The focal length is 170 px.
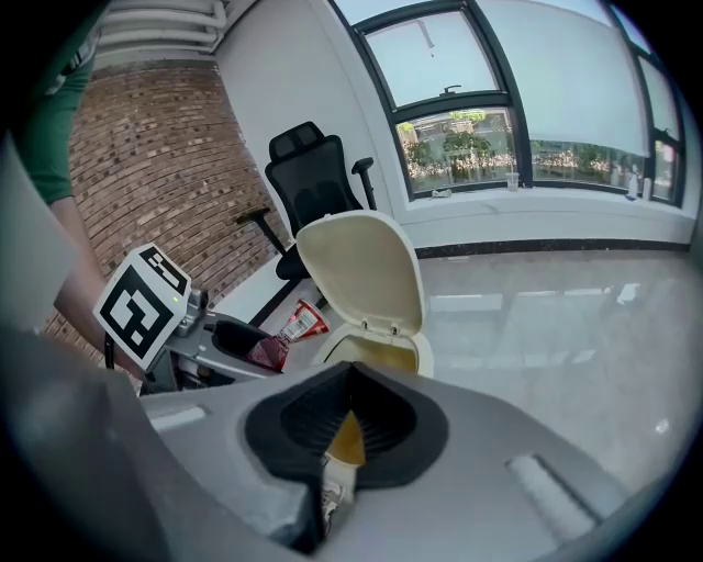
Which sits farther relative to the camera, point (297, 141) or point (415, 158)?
point (415, 158)

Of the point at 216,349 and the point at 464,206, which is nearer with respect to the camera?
the point at 216,349

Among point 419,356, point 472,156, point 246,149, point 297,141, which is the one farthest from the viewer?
point 246,149

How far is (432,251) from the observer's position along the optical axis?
1139mm

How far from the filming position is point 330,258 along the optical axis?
244mm

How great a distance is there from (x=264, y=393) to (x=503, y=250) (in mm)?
1397

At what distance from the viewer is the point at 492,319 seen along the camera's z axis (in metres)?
0.622

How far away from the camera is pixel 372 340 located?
12.93 inches

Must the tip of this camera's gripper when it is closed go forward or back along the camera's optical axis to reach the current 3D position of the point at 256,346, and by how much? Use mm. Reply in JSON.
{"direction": "forward", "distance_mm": 52}

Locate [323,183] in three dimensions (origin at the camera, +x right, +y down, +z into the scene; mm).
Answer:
(-192, -596, 922)

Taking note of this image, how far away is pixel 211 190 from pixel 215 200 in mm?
83

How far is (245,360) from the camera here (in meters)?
0.133

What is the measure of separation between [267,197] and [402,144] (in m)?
1.234

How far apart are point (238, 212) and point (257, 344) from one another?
138.1 cm

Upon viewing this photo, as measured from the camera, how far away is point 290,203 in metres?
0.964

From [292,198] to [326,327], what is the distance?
3.394 ft

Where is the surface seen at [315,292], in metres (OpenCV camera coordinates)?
(-0.323, 0.099, 1.345)

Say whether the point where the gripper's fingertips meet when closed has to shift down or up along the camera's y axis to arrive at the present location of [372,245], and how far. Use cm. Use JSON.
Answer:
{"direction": "up", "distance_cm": 9.4}

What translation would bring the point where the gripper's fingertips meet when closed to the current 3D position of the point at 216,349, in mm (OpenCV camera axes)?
(-121, 11, 15)

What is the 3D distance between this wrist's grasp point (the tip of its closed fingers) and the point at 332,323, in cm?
89.3

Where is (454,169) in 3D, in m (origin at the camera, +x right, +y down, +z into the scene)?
(0.757, -0.848, 1.009)

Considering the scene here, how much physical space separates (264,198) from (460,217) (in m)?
1.583

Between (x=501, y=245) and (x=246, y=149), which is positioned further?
(x=246, y=149)

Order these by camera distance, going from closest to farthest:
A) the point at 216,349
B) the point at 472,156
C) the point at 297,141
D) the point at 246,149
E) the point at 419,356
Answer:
the point at 216,349, the point at 419,356, the point at 297,141, the point at 472,156, the point at 246,149

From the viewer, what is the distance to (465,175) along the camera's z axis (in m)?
0.999

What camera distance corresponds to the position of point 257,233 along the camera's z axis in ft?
4.110

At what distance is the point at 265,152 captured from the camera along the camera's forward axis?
1082 millimetres
